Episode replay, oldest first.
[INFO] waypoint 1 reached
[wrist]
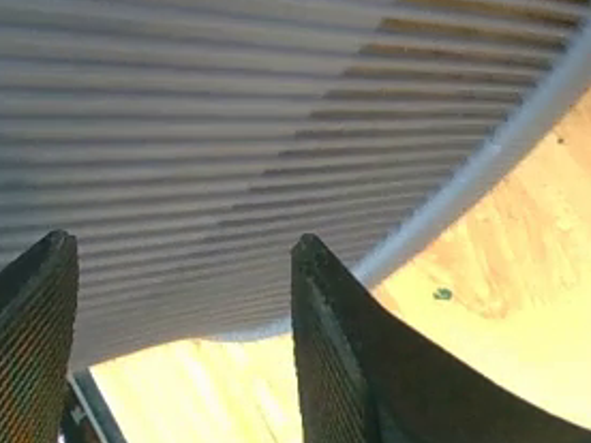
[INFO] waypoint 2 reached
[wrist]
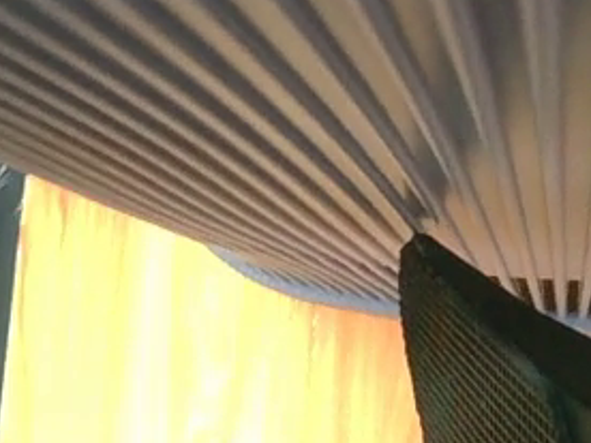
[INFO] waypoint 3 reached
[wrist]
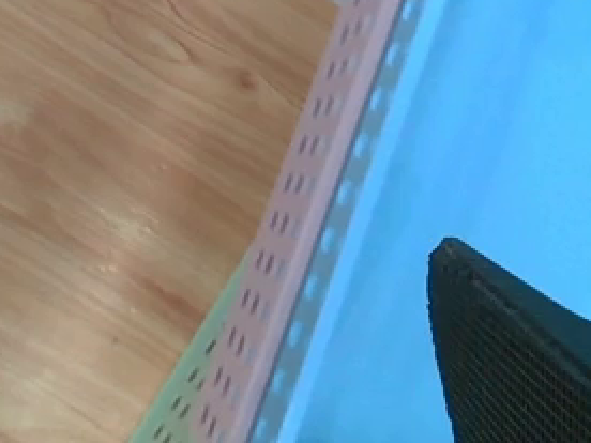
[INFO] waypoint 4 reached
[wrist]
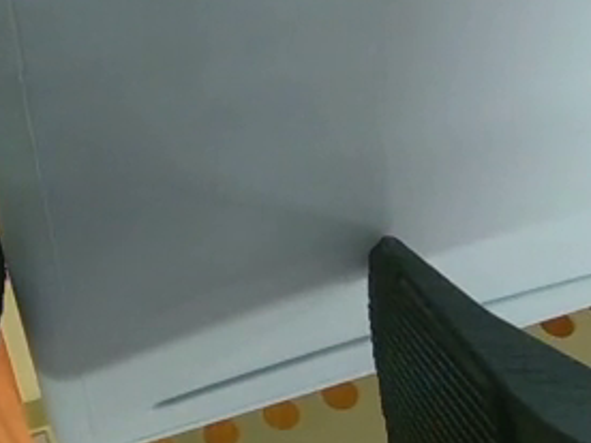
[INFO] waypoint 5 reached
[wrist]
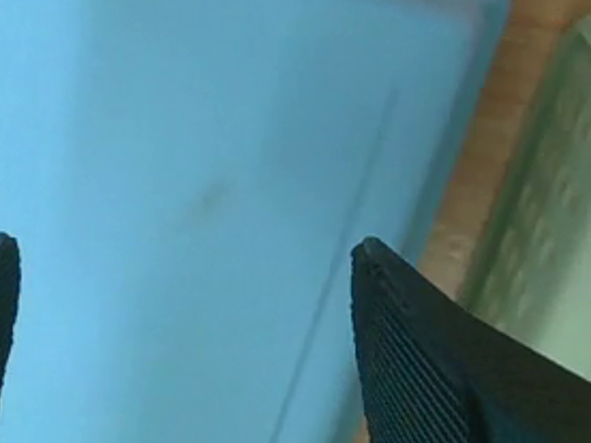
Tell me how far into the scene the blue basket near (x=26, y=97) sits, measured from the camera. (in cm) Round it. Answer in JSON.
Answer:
{"answer_cm": 21}
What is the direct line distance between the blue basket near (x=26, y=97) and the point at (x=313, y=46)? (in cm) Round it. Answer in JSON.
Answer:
{"answer_cm": 7}
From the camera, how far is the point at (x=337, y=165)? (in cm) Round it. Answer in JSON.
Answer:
{"answer_cm": 20}
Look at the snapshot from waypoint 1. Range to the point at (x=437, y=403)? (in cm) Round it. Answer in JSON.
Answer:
{"answer_cm": 8}
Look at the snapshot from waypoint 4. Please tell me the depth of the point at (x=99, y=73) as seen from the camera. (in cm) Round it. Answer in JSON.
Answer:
{"answer_cm": 10}
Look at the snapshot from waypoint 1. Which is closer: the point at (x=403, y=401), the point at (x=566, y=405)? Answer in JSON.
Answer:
{"answer": "point at (x=403, y=401)"}
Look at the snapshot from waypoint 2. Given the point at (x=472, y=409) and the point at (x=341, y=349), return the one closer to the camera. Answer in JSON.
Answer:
{"answer": "point at (x=472, y=409)"}
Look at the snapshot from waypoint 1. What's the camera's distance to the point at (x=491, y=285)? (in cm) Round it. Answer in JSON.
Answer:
{"answer_cm": 27}
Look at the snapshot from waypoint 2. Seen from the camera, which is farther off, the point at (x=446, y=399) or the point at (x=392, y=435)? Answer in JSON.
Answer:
{"answer": "point at (x=392, y=435)"}
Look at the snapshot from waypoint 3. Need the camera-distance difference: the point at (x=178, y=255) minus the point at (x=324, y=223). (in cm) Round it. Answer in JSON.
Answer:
{"answer_cm": 16}
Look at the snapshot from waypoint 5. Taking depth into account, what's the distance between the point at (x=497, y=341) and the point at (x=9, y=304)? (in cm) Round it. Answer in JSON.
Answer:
{"answer_cm": 8}
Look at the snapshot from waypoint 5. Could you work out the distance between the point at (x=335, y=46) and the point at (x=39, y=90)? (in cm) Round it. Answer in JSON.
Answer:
{"answer_cm": 7}
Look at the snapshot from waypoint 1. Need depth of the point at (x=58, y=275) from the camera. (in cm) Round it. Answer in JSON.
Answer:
{"answer_cm": 13}
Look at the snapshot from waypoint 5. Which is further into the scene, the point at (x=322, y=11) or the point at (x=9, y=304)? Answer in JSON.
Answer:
{"answer": "point at (x=322, y=11)"}
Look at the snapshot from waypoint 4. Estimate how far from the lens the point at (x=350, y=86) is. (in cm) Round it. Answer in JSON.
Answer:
{"answer_cm": 12}
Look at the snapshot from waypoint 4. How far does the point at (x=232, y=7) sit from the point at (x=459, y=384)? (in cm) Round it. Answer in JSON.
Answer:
{"answer_cm": 5}
